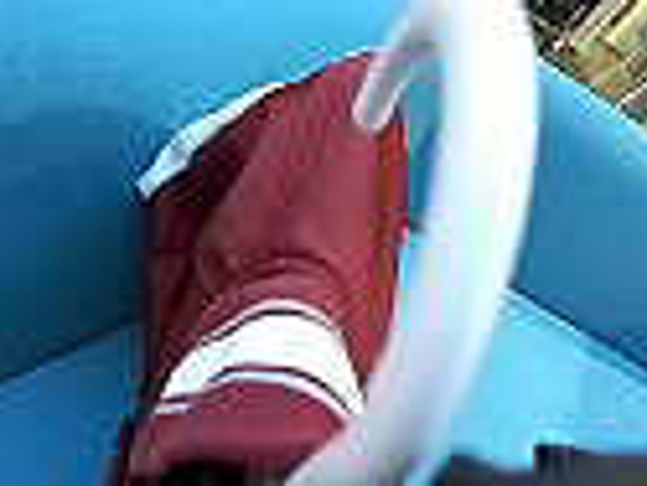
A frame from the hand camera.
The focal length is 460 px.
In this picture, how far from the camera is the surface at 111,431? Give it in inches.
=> 15.9 in.
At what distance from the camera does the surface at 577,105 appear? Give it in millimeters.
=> 737 mm, roughly.
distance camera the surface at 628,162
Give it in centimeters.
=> Roughly 74.9 cm from the viewpoint.
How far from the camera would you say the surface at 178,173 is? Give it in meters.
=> Somewhere near 0.373 m.
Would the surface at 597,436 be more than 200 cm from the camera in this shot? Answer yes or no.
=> no
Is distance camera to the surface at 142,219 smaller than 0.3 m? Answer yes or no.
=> no
